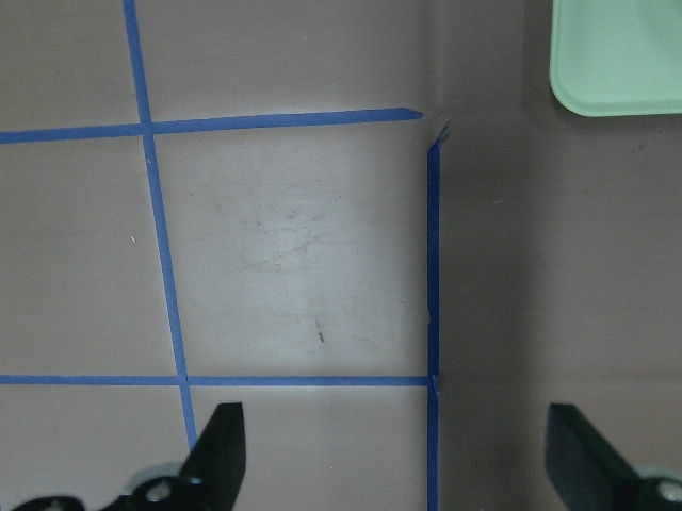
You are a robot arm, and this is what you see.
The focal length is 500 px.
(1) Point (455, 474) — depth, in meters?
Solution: About 0.49 m.
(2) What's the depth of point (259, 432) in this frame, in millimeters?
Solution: About 495 mm.
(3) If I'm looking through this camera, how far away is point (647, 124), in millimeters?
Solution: About 385 mm.
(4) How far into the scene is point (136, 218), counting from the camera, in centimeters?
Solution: About 44 cm.
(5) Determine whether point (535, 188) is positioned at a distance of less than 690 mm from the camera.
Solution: Yes.
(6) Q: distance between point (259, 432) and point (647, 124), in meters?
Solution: About 0.44 m.
